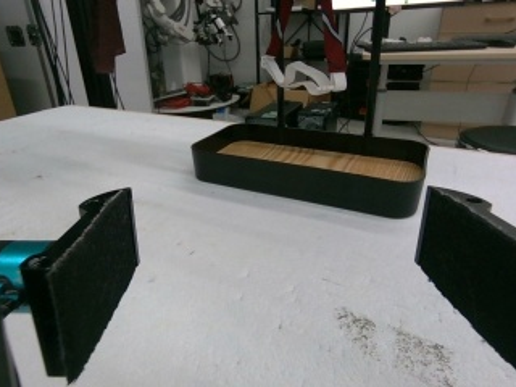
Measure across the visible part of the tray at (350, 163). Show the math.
True size ≈ 18.5 cm
Edges: (194, 157), (424, 181)
Size in pixels = √((424 - 194)² + (181 - 157)²) = 231 px
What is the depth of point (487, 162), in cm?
33.9
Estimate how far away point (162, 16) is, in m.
2.563
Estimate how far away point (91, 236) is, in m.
0.075
